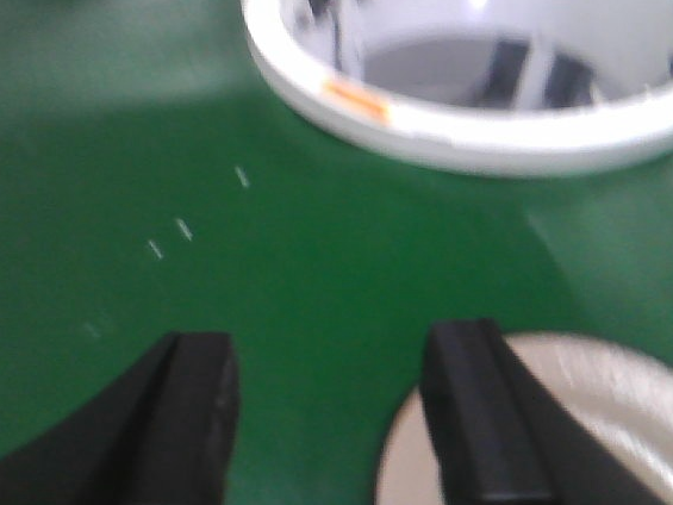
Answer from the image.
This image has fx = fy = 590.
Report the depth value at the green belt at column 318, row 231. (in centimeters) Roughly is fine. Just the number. 49
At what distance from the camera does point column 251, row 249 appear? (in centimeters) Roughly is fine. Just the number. 48
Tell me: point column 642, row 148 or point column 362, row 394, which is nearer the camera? point column 362, row 394
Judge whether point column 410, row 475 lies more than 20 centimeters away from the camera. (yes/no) yes
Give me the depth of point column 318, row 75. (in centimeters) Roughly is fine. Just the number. 56
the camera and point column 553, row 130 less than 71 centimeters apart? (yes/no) yes
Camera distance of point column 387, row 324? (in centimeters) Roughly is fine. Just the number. 43
